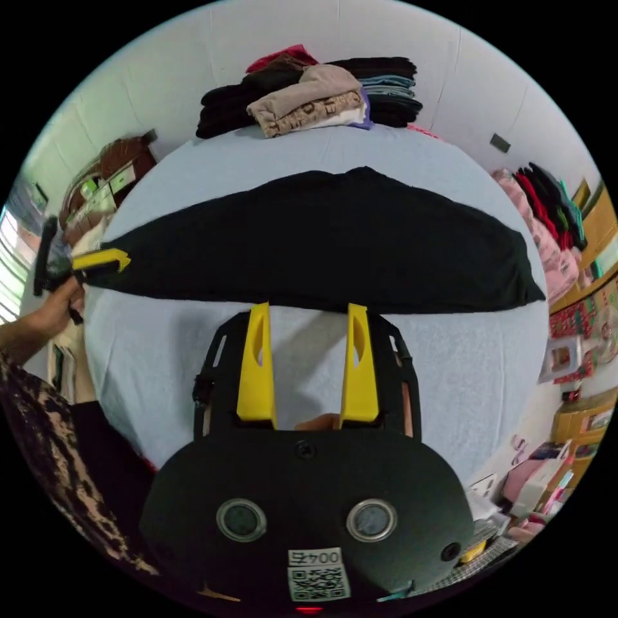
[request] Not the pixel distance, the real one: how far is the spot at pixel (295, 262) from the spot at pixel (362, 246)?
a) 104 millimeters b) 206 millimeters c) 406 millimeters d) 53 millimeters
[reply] a
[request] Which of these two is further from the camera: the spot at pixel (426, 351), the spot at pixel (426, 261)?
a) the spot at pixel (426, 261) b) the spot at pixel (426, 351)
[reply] a
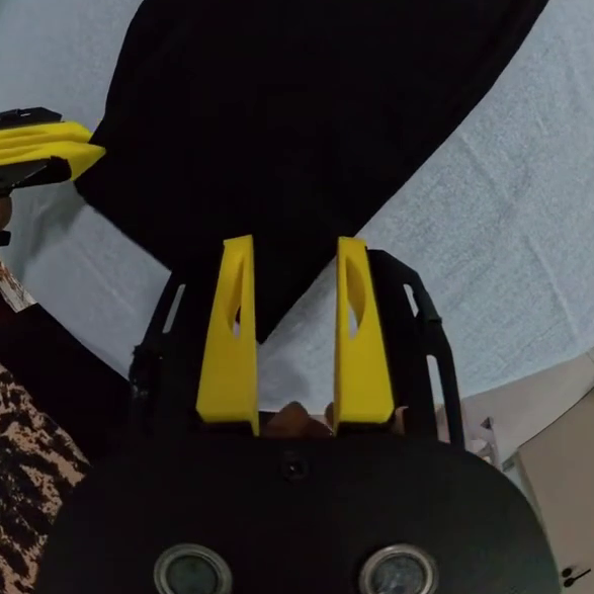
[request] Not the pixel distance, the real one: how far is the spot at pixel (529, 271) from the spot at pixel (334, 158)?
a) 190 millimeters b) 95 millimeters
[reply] a
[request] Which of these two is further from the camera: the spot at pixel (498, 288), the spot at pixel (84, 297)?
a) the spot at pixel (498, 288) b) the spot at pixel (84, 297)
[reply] b
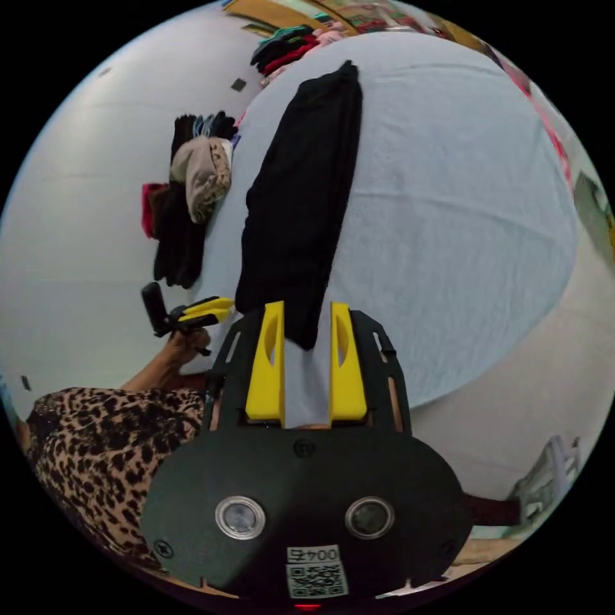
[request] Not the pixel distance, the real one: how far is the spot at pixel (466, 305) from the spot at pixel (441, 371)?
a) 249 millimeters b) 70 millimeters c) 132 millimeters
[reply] b
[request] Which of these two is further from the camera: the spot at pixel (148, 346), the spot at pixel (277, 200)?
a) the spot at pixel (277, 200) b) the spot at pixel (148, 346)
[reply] b
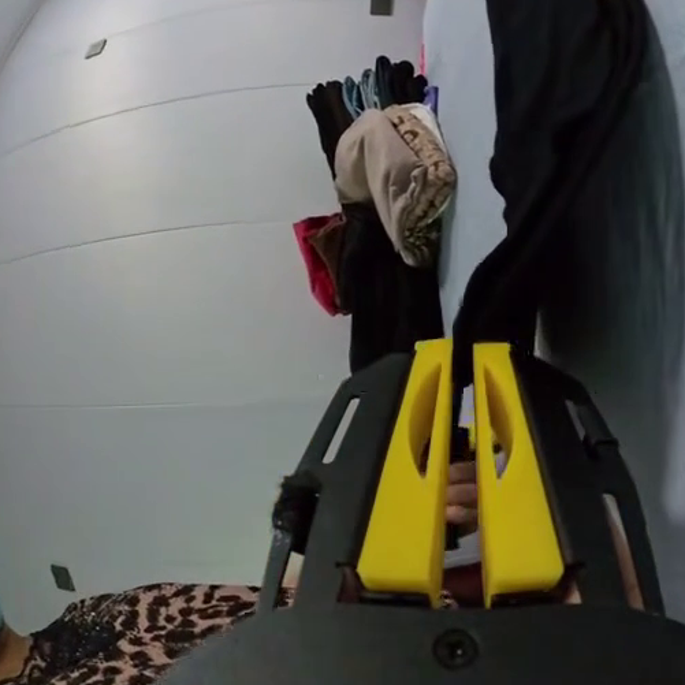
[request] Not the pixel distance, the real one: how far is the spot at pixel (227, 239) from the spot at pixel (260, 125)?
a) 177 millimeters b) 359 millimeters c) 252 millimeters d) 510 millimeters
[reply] d
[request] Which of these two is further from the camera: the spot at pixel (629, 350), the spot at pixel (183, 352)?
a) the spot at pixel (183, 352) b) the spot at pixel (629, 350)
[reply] a
